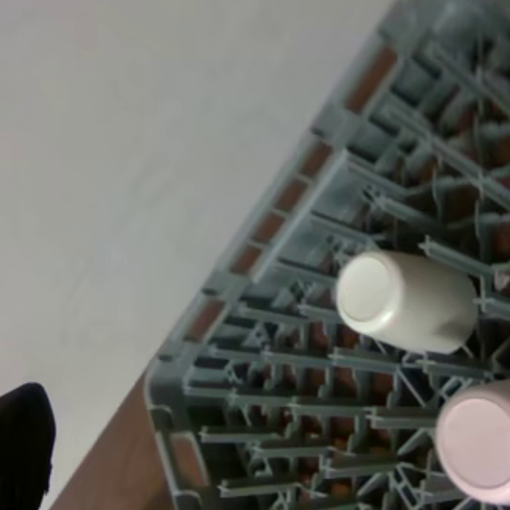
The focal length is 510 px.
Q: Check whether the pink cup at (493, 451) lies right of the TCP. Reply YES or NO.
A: YES.
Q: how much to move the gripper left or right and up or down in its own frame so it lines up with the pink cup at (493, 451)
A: Right 9.9 centimetres; down 13.0 centimetres.
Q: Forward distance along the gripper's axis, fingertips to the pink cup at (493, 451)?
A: Approx. 11.4 centimetres.
